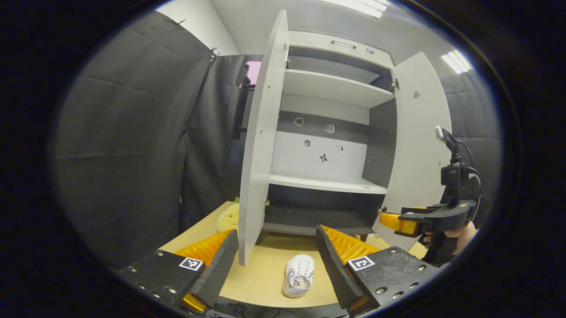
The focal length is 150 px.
Pick the nearer of the spot at [195, 185] and the spot at [153, 157]. -> spot at [153, 157]
Along the viewing direction, how far away is the spot at [363, 231]? Answer in m. Digits only. -> 0.484
Is the spot at [193, 157] located more distant from the camera compared to the cabinet at pixel [324, 183]? True or false? -> true
How far does the spot at [274, 49] sit from the cabinet at pixel [324, 183]? Answer in m. Digits only. -> 0.512
please estimate depth for the spot at [374, 60]
Answer in m. Digits only. -> 0.455
Which has the larger depth value, the spot at [350, 171] or the spot at [274, 49]? -> spot at [350, 171]
How far is the spot at [195, 185] away from the spot at [350, 171]? Answer in m. Digits only. -> 1.033
